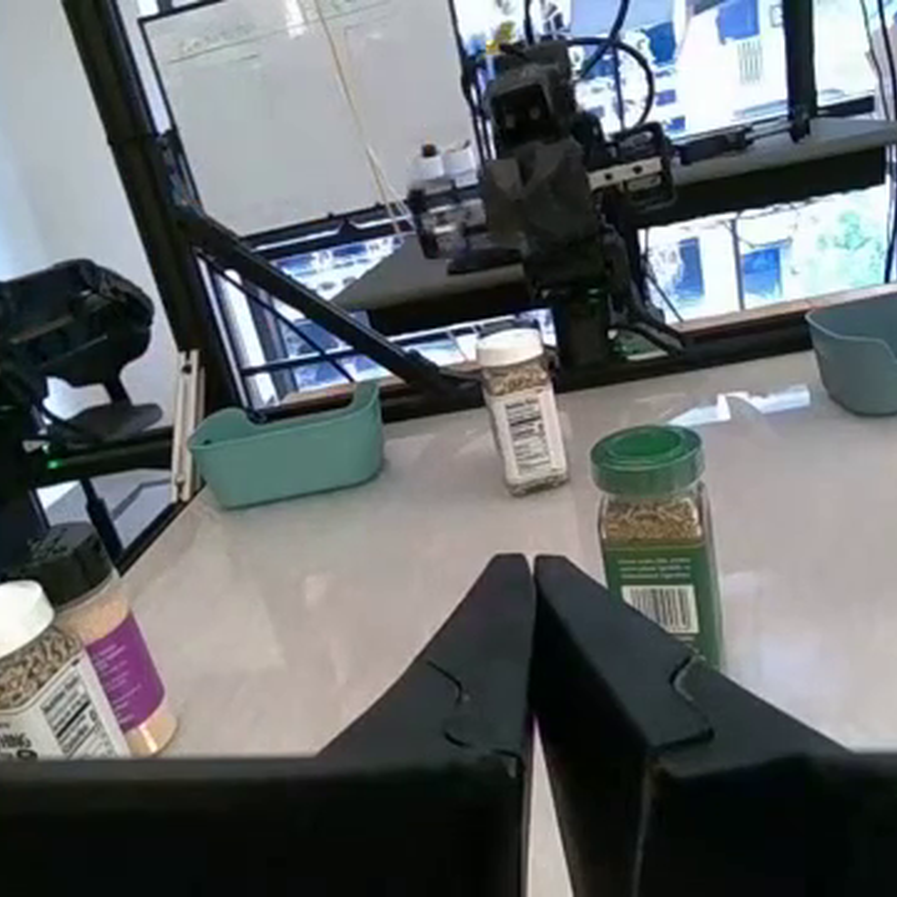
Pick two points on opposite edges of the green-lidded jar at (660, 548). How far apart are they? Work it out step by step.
Actual span ~ 4.2 cm
Edges: (604, 555), (710, 543)
Span in the image = sqrt((710 - 604)**2 + (555 - 543)**2) = 107 px
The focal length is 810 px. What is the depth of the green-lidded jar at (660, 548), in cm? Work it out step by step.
Distance from the camera = focal length * actual span / span in the image = 810 * 4.2 / 107 = 31.8 cm
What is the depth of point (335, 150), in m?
3.34
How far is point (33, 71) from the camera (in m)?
3.29
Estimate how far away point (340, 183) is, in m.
3.40
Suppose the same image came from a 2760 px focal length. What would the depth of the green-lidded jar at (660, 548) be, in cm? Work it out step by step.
Distance from the camera = focal length * actual span / span in the image = 2760 * 4.2 / 107 = 108.3 cm
